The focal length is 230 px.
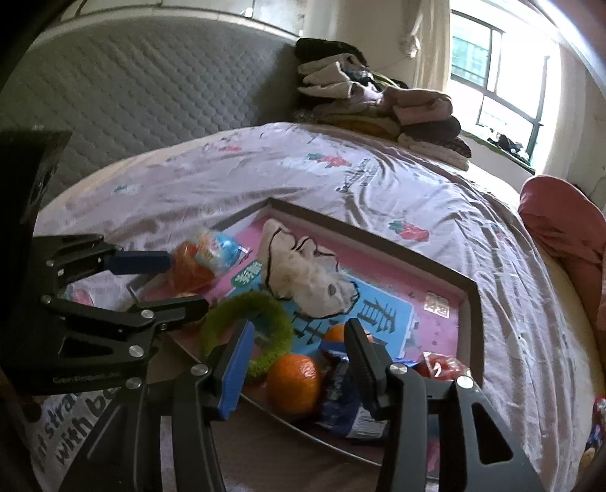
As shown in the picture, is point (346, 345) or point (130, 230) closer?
point (346, 345)

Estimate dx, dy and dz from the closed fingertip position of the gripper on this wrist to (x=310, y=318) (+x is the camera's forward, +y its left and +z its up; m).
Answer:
(0.053, -0.007, -0.006)

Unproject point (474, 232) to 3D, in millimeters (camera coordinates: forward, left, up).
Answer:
(370, -350, 65)

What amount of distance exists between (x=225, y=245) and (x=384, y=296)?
168mm

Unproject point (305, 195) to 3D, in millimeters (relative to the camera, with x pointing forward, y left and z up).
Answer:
(388, -8, 120)

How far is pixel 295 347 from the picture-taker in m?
0.178

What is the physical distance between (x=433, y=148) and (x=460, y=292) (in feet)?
3.131

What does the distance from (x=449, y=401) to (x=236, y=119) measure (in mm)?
1101

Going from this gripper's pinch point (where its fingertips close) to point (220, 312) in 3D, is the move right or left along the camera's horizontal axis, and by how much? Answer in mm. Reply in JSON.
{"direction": "left", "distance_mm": 66}

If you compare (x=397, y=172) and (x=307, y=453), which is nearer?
(x=307, y=453)

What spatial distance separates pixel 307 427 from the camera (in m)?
0.123

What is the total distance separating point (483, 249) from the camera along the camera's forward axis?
1.085 feet

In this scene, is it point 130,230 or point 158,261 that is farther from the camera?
point 130,230

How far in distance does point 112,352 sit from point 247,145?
0.641 meters

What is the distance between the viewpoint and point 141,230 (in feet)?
0.907

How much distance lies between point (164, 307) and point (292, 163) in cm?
45.6

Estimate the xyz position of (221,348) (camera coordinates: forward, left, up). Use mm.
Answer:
(91, 34, -36)

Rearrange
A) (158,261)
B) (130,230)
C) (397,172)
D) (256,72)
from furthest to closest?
(256,72) > (397,172) > (130,230) > (158,261)

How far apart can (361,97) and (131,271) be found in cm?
127.7

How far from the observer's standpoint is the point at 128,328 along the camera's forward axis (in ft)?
0.292

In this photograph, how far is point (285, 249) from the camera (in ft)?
0.548

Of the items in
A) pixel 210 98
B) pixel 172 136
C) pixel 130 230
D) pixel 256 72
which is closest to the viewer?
pixel 130 230

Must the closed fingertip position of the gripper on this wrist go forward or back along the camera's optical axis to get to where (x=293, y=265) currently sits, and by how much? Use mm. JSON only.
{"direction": "forward", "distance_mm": 34}

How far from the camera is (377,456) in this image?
0.372 feet

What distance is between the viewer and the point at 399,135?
3.146ft

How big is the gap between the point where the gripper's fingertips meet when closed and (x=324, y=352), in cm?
2.6

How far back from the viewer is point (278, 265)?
16.1 centimetres
